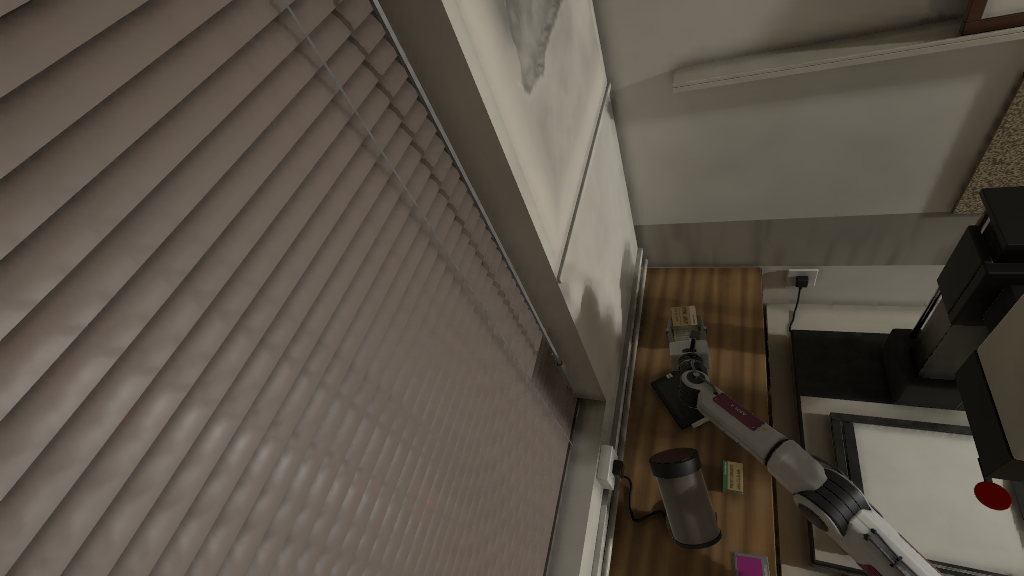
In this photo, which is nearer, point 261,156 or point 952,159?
point 261,156

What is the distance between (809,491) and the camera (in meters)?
0.89

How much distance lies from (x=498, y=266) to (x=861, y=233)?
1.18 metres

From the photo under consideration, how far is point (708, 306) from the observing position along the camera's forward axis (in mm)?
1504

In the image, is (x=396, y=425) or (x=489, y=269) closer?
(x=396, y=425)

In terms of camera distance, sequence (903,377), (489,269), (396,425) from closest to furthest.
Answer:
(396,425) → (489,269) → (903,377)

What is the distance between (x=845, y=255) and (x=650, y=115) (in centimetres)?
77.4

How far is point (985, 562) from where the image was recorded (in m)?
1.03

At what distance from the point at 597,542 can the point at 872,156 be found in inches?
45.68

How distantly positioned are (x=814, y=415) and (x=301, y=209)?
4.866ft

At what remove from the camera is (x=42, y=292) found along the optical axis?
0.25 m

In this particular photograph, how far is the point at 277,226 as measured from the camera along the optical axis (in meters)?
0.38

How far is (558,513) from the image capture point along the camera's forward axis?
1.04m

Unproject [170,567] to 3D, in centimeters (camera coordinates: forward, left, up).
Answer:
(30.8, 23.1, -18.9)

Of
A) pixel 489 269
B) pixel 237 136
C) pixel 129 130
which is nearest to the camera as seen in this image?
pixel 129 130

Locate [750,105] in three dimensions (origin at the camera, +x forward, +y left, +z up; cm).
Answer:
(110.4, -57.7, 44.2)

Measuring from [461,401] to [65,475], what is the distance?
17.49 inches

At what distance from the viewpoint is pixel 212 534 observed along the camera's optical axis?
0.34 metres

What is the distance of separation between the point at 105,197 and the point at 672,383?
4.469ft

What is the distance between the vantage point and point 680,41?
40.53 inches

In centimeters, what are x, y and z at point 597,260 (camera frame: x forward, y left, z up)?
(108.0, -20.2, 6.5)

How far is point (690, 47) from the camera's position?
3.393 feet

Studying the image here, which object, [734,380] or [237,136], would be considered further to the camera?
[734,380]
